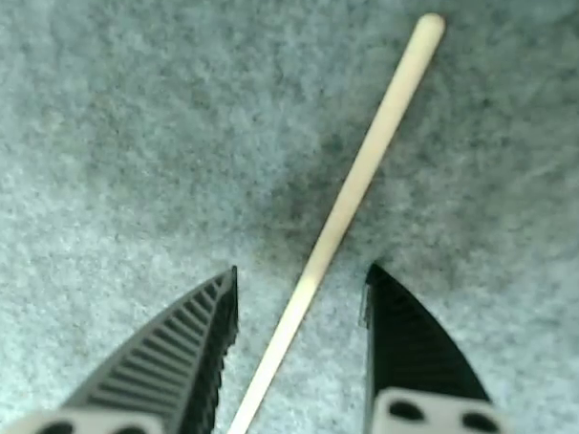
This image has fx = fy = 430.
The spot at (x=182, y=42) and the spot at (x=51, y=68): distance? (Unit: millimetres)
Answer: 52
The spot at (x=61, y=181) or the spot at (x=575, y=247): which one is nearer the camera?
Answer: spot at (x=575, y=247)
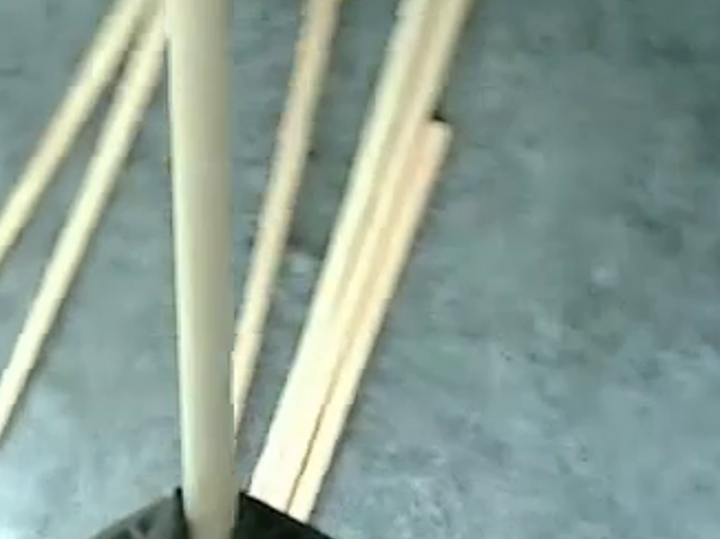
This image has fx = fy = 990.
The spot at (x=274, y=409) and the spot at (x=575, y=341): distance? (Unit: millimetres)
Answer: 77
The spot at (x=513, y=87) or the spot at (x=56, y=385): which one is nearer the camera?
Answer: spot at (x=513, y=87)
